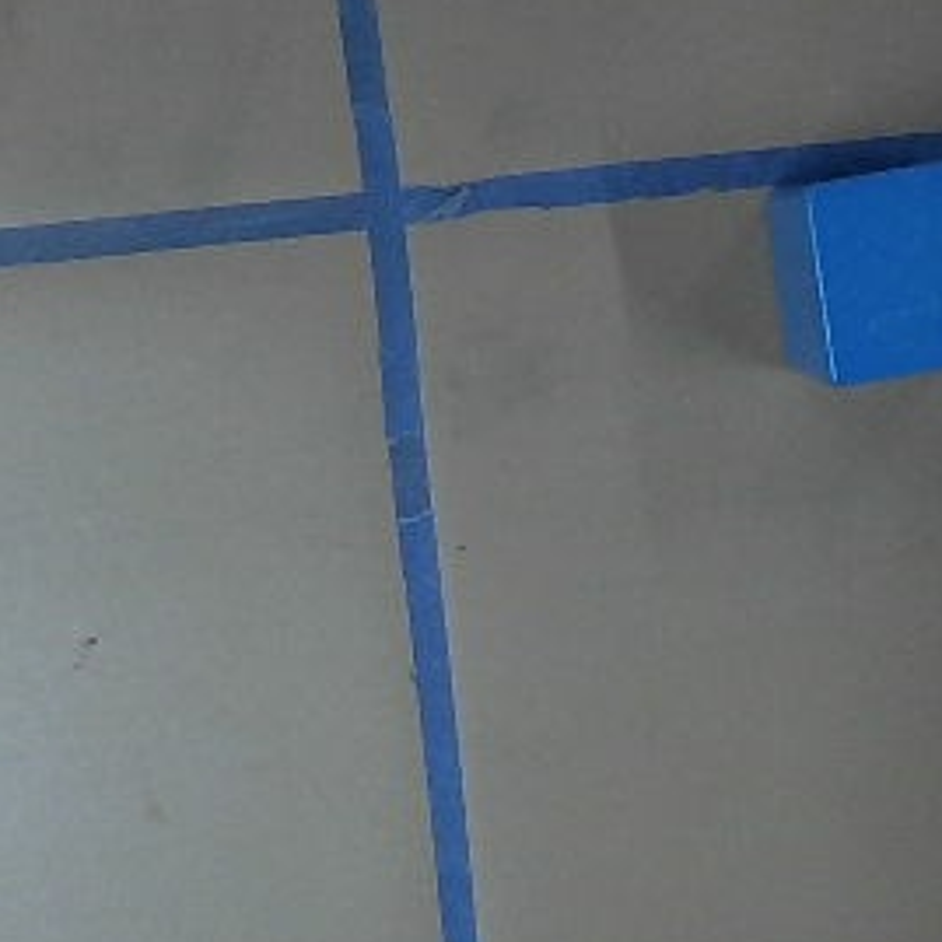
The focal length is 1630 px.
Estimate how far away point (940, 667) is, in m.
0.465
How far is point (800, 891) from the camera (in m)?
0.477
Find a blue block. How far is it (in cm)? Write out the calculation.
Position in the image: (894, 264)
Edges: (881, 172), (916, 373)
Size in the image = √((916 − 881)² + (373 − 172)²) = 204 px
Real size ≈ 4.9 cm
Depth = focal length × real size / size in the image = 1630 × 4.9 / 204 = 39.2 cm
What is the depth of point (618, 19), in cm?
42.6
